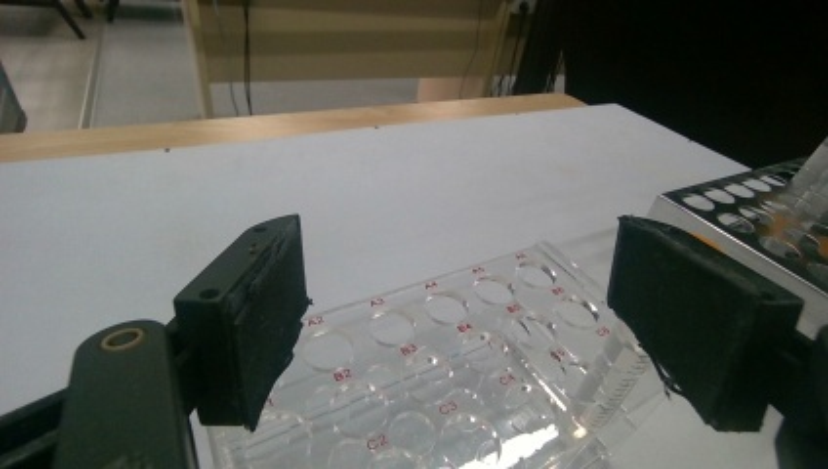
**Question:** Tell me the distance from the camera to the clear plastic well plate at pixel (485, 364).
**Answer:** I'd say 5.9 inches.

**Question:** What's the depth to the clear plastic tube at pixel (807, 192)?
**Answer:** The camera is 11.3 inches from the clear plastic tube at pixel (807, 192).

